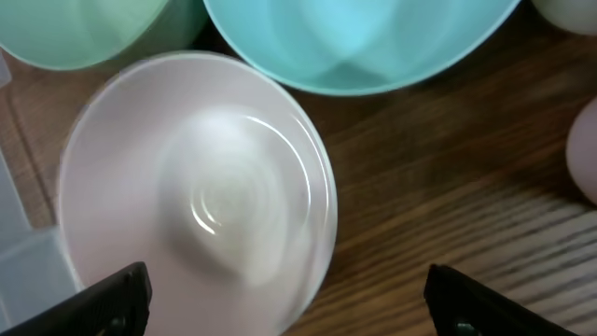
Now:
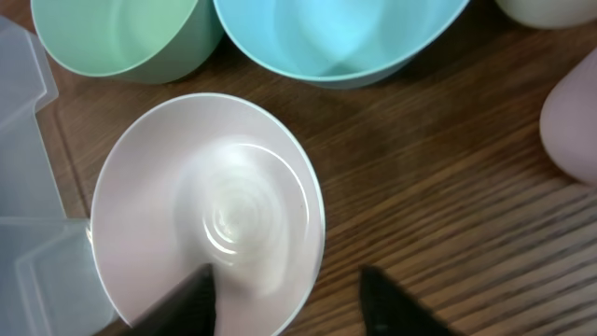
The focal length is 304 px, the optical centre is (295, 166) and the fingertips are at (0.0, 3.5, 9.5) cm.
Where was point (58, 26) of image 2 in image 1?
out of view
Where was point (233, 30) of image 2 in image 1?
[221, 19]
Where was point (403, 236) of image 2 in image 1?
[408, 259]
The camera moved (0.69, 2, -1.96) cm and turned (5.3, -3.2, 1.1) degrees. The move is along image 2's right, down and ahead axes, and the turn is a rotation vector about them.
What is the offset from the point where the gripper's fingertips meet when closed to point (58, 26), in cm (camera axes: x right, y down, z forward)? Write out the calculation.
In image 1: out of view, so can't triangulate
Depth: about 18.0 cm
Right of the camera: about -14.3 cm
Down from the camera: about -8.4 cm
Offset = (right, down, depth) - fingertips = (-14.3, -8.4, 18.0) - (0.0, 3.5, 9.5) = (-14.3, -11.9, 8.5) cm
Between the fingers? no
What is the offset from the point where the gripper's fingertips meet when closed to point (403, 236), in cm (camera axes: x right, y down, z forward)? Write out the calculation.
In image 1: (408, 259)
Lens distortion: small
With the camera's turn undone = (408, 259) rotated by (-5.3, 3.2, -1.1) degrees = (434, 291)
Parallax in y = 291 - 236 = 55 px
Pixels from centre = 291 - 166 = 125 px
Depth = (focal length * move down - pixels from centre * move ahead) / parallax = (304 * 2 - 125 * (-1.96)) / 55 = (608 - (-245)) / 55 = 853 / 55 = 15.5 cm
Right of the camera = (x - centre x) * depth / focal length = (403 - 295) * 15.5 / 304 = 5.5 cm
Down from the camera = (y - centre y) * depth / focal length = (236 - 166) * 15.5 / 304 = 3.6 cm
Offset = (right, down, depth) - fingertips = (5.5, 3.6, 15.5) - (0.0, 3.5, 9.5) = (5.5, 0.1, 6.0) cm
Between the fingers? no
